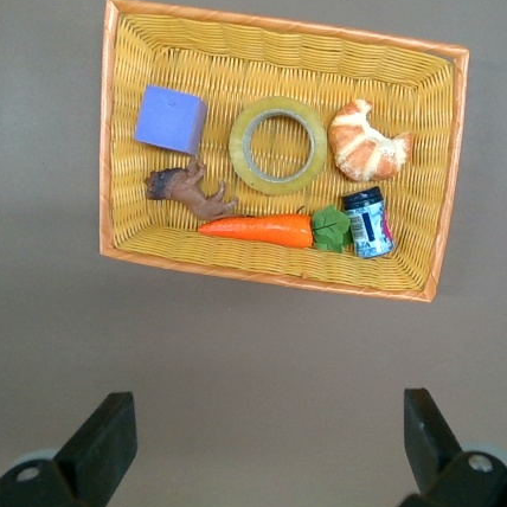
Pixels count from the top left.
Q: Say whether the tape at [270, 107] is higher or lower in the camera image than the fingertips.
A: Higher
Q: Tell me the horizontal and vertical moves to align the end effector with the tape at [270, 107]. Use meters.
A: Left 0.021m, up 0.158m
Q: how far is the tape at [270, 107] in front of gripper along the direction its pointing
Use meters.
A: 0.385m
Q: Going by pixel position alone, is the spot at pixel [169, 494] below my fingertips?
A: Yes
